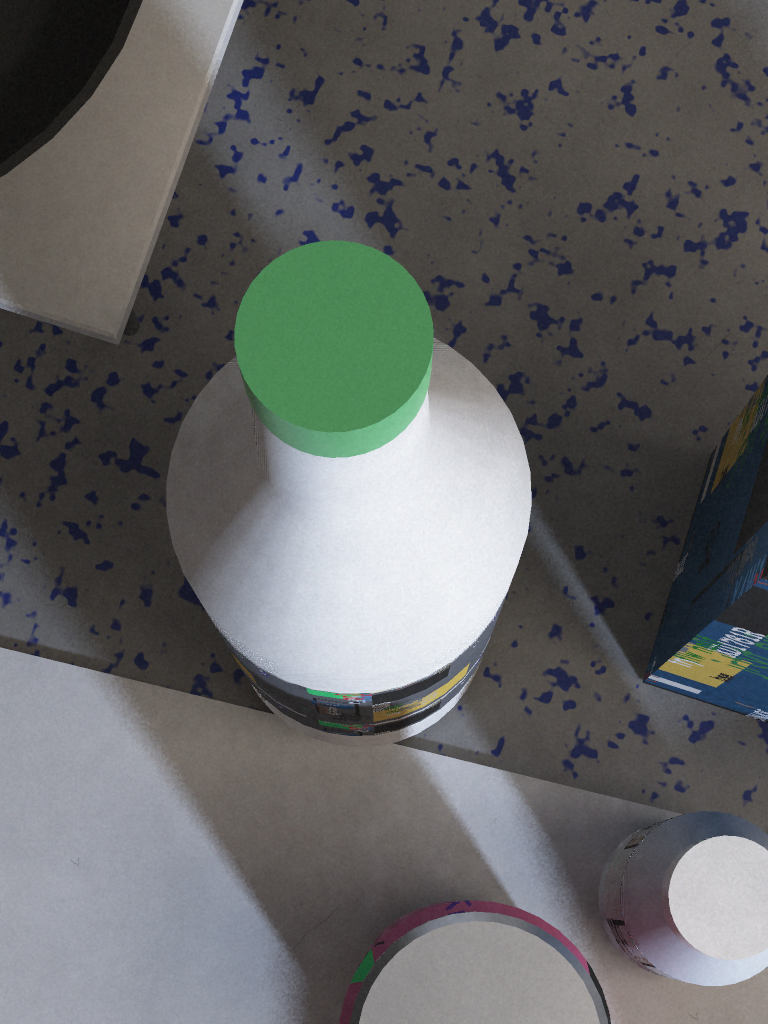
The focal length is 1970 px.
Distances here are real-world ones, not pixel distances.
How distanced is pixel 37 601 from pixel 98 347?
81 mm

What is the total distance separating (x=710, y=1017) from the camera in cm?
56.8

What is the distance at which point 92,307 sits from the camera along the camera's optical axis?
51.3 centimetres

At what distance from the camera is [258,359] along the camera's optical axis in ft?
0.968

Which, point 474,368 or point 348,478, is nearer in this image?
point 348,478

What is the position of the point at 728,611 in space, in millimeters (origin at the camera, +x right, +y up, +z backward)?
(78, -22, -445)

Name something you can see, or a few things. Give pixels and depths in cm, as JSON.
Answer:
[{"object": "bottle", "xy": [349, 499], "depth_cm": 34.0}]

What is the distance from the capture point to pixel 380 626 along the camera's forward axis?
15.22 inches

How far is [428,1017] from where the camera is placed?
425mm

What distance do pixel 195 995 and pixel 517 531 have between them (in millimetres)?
231

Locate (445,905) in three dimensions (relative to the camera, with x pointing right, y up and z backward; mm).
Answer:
(14, -90, -448)

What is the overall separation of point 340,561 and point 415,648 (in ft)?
0.127

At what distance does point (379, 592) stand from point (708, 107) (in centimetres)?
30.6

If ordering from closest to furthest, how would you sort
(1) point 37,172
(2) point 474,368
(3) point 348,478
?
(3) point 348,478
(2) point 474,368
(1) point 37,172

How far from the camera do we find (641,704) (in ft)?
1.930

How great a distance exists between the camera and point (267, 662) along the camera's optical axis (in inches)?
16.36

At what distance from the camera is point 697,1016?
0.568 metres

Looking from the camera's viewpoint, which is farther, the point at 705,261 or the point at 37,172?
the point at 705,261
